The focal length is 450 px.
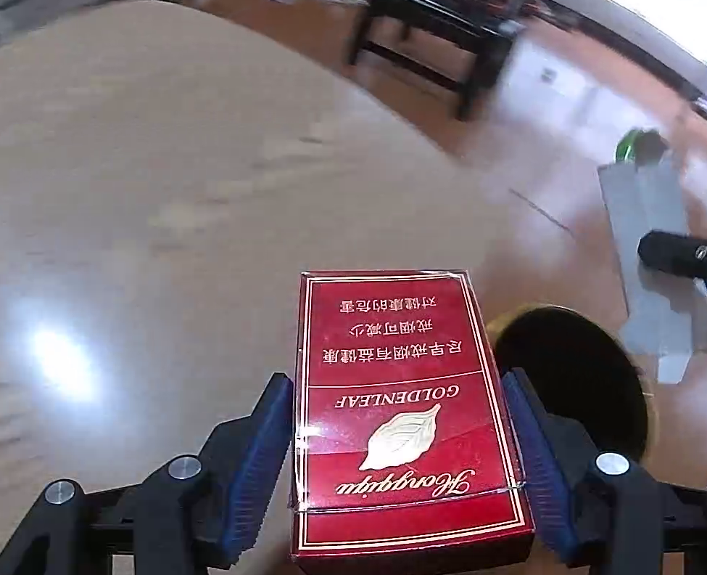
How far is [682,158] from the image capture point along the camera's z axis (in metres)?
1.531

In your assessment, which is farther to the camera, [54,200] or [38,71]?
[38,71]

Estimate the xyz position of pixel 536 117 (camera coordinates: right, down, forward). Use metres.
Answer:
(0.608, -0.570, 1.332)

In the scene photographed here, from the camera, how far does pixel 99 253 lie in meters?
0.206

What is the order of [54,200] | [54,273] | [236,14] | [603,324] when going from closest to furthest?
[54,273] → [54,200] → [603,324] → [236,14]

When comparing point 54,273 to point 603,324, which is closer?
point 54,273

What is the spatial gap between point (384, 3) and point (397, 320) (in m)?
1.282

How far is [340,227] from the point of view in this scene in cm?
24.7

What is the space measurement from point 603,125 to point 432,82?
78.5 centimetres

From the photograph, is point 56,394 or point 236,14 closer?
point 56,394

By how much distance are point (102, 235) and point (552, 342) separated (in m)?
0.526

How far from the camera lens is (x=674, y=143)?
1.601 meters

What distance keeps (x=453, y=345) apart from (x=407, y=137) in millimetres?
229

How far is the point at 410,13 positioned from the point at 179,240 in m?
1.170

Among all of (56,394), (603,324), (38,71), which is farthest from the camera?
(603,324)

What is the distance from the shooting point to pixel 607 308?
88.7 cm

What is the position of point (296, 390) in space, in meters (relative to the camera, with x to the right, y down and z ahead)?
(-0.015, 0.026, 0.112)

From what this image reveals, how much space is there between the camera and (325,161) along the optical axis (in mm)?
277

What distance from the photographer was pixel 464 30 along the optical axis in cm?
103.6

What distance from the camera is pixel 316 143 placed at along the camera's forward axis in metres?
0.286

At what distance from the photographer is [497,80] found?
4.583ft

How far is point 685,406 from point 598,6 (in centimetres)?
265.7

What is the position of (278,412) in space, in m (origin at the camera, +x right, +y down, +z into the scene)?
(-0.018, 0.029, 0.102)
